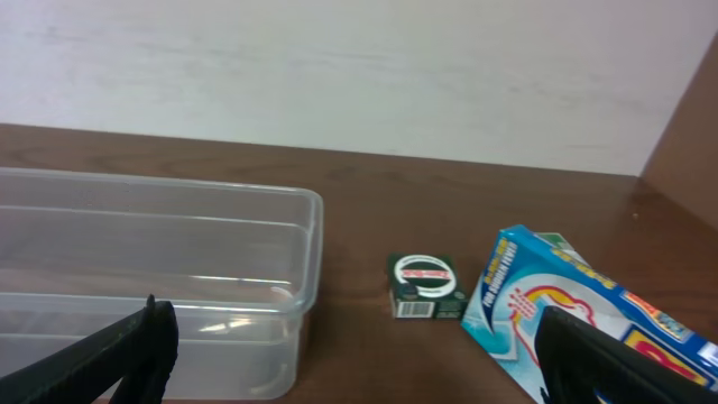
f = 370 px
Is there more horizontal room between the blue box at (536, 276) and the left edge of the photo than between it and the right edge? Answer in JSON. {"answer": "yes"}
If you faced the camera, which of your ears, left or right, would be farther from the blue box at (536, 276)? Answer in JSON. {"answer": "right"}
